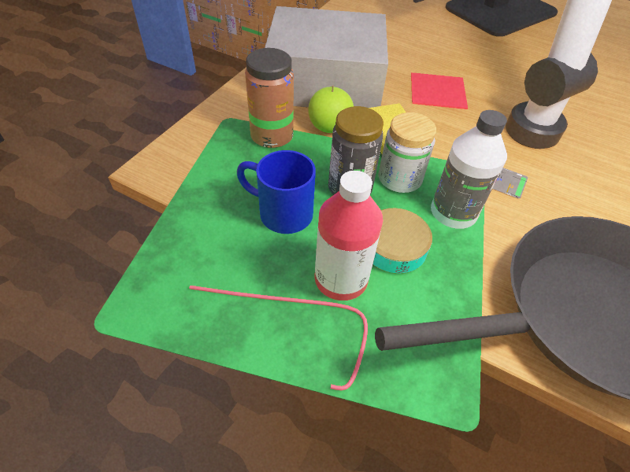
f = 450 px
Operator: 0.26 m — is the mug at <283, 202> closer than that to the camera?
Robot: No.
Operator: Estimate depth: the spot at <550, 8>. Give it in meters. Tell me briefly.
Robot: About 1.03 m from the camera.
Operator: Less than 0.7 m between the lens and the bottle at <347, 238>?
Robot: Yes.
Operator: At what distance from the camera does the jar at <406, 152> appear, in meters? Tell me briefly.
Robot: Close to 0.58 m.
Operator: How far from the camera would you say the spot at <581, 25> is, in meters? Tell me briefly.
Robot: The camera is 0.59 m from the spot at <581, 25>.
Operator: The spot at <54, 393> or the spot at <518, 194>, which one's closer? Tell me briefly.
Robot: The spot at <518, 194>, I think.
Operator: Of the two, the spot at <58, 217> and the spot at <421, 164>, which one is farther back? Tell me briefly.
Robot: The spot at <58, 217> is farther.
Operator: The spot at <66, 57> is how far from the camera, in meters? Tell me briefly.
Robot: 1.96 m.
